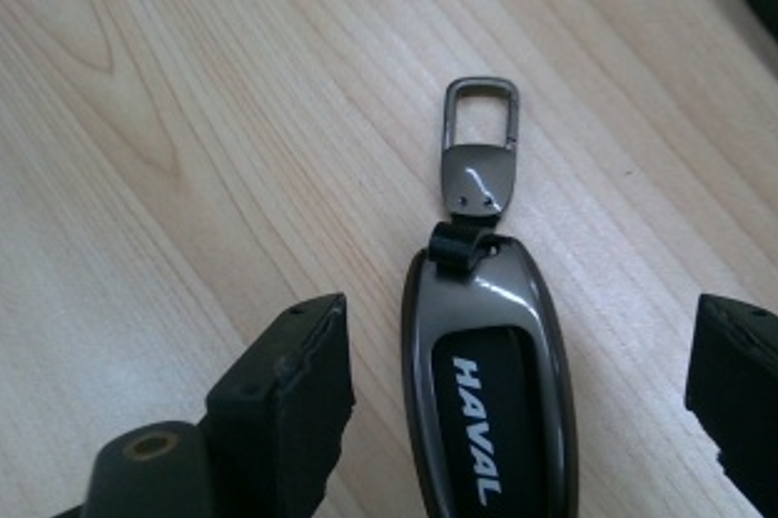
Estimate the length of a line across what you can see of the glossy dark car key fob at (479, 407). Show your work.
True span ≈ 3.9 cm
Edges: (410, 417), (568, 396)
Apparent span = √((568 - 410)² + (417 - 396)²) = 159 px
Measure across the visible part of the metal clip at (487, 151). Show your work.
True span ≈ 2.0 cm
Edges: (442, 148), (514, 153)
Apparent span = √((514 - 442)² + (153 - 148)²) = 72 px
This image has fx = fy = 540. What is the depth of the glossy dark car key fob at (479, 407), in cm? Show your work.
Depth = focal length · true span / apparent span = 540 · 3.9 / 159 = 13.2 cm
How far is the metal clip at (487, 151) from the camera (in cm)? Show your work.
Depth = focal length · true span / apparent span = 540 · 2.0 / 72 = 15.0 cm
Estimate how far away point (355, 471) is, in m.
0.146
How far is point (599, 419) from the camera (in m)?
0.147
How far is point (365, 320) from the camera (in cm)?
15.1
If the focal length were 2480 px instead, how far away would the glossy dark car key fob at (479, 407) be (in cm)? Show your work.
Depth = focal length · true span / apparent span = 2480 · 3.9 / 159 = 60.8 cm
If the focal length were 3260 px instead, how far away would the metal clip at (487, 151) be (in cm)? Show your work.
Depth = focal length · true span / apparent span = 3260 · 2.0 / 72 = 90.6 cm
